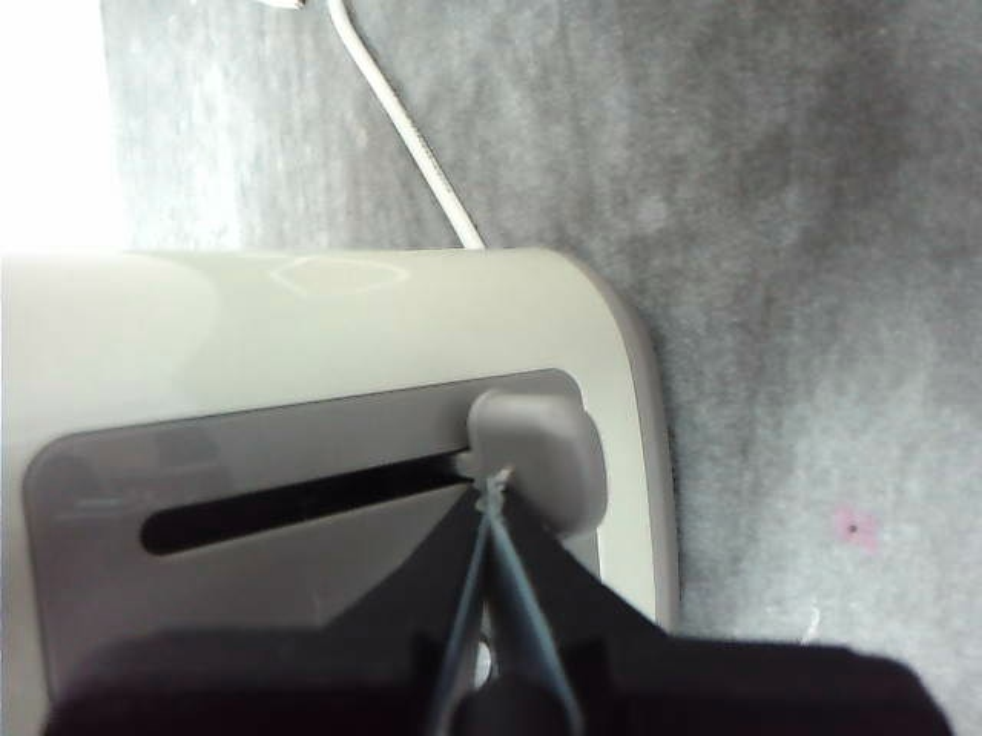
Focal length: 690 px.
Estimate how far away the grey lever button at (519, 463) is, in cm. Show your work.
Real size ≈ 2.8 cm
Edges: (468, 463), (603, 463)
Apparent size = 603 − 468 = 135 px
Depth = focal length × real size ÷ apparent size = 690 × 2.8 ÷ 135 = 14.3 cm
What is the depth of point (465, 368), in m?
0.153
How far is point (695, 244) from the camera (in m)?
0.193
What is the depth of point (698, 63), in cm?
18.6
